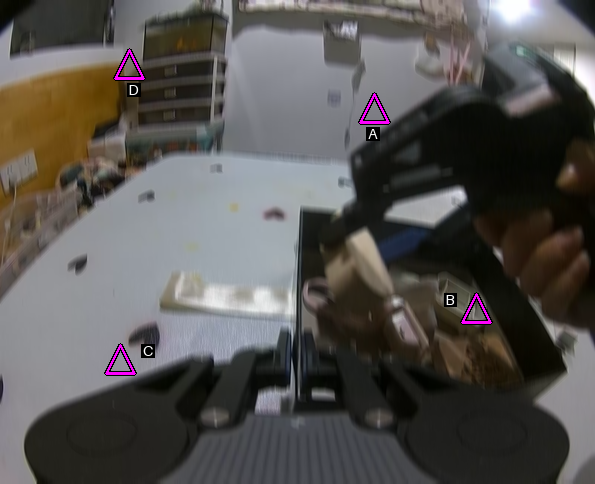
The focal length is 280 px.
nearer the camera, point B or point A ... Point B
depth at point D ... 863 millimetres
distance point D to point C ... 1423 millimetres
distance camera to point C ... 176 millimetres
